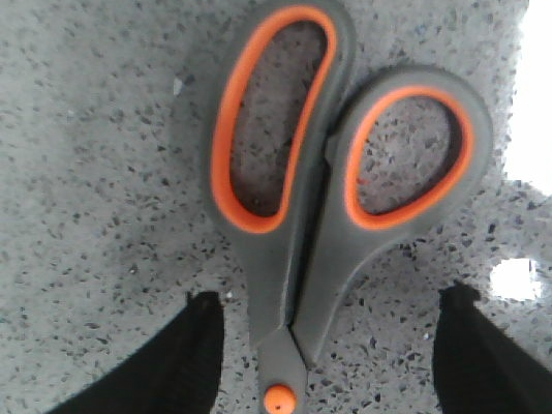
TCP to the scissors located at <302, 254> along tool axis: 39 millimeters
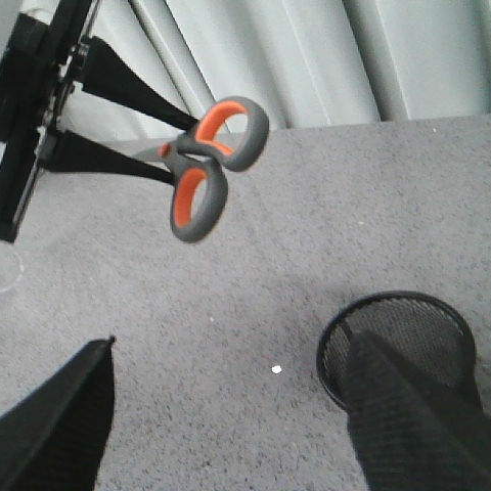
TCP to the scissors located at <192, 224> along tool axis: 134 millimeters
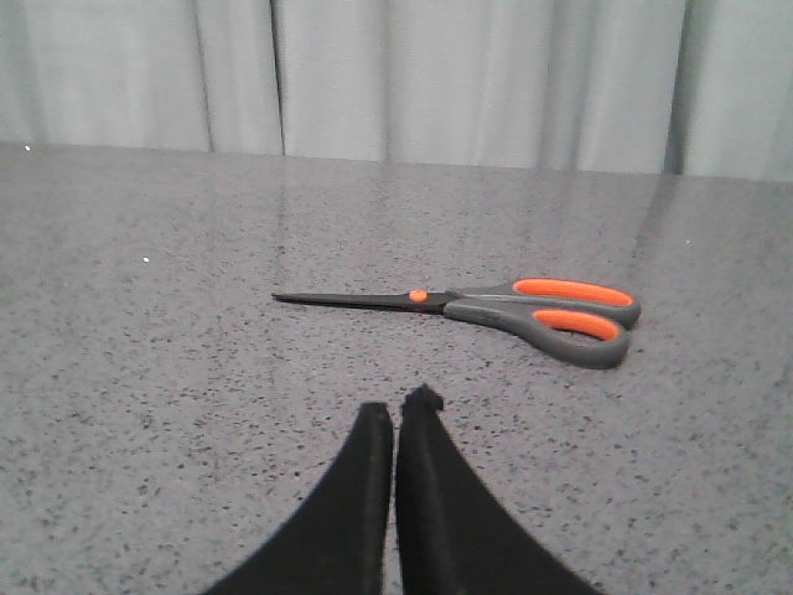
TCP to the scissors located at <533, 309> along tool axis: 203 millimeters
